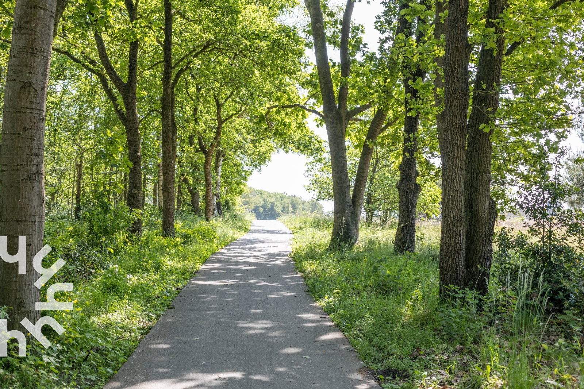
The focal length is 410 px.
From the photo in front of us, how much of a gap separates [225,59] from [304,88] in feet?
12.2

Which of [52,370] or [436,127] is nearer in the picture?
[52,370]

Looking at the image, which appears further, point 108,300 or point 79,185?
point 79,185

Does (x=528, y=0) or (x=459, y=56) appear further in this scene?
(x=528, y=0)

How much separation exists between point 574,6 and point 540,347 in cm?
760

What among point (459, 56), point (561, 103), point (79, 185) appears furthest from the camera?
point (79, 185)

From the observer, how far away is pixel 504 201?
10070 mm

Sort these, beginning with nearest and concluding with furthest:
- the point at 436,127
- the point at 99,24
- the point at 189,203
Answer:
the point at 99,24, the point at 436,127, the point at 189,203

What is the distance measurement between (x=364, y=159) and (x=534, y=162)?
25.6 ft

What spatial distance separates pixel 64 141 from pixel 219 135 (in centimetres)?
805

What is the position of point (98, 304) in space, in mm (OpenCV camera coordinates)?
(-2921, 1658, 6180)

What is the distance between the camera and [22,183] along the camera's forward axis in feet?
13.6

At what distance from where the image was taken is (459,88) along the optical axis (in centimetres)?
673

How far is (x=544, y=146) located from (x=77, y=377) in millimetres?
8257

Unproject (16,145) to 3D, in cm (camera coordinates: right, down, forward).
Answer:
(-276, -50, 411)

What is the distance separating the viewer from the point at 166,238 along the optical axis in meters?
13.3

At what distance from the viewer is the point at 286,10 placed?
70.0 feet

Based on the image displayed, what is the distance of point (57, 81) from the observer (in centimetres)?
1551

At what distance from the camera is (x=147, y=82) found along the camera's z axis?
1761 cm

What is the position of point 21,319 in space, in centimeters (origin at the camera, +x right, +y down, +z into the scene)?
(-273, 126, 412)

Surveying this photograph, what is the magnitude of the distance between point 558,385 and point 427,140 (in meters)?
7.94

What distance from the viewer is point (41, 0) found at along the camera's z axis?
4.20 m

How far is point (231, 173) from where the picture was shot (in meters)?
35.3
